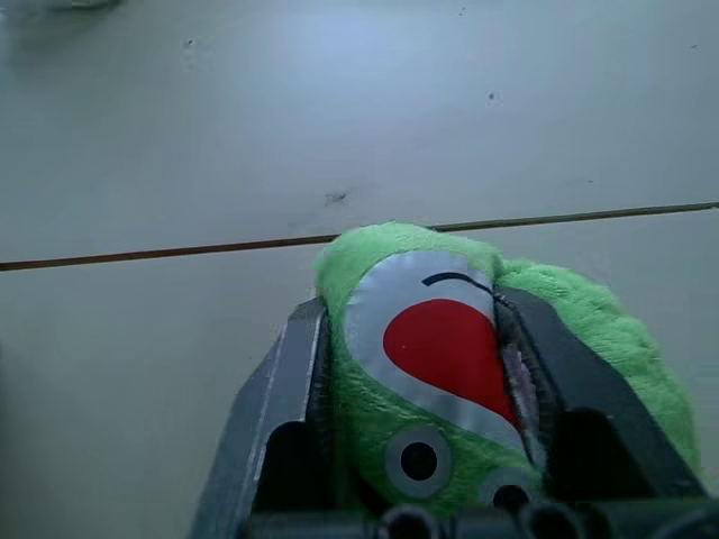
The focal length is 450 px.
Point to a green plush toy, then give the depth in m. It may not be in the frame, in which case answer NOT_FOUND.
column 449, row 371, 0.08 meters
